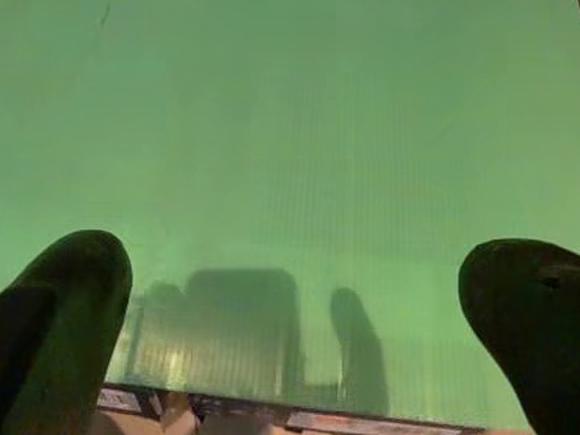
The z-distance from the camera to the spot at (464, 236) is 26 cm.
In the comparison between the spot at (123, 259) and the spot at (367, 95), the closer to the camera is the spot at (123, 259).
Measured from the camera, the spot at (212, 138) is 28 cm away.
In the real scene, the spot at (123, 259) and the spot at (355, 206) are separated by 18 cm, point to point.
